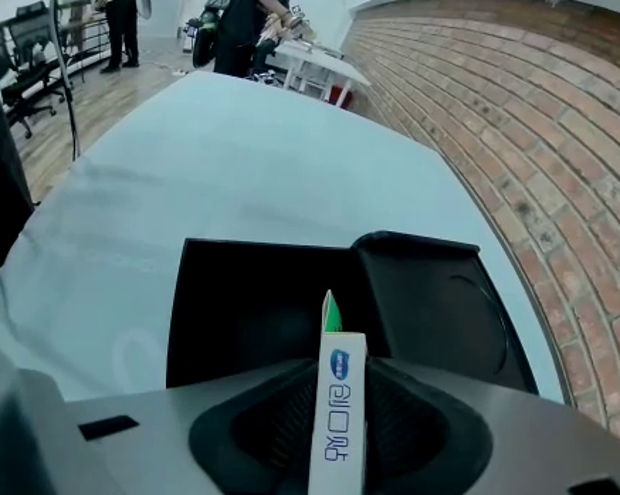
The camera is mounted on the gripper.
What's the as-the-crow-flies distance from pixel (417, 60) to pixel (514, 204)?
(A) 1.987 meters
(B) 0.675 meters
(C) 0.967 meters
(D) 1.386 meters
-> C
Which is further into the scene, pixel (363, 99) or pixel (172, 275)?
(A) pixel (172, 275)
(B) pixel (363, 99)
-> B
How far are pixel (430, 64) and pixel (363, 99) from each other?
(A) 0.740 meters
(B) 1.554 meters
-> A
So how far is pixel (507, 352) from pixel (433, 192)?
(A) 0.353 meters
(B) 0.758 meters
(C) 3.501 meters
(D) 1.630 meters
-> A
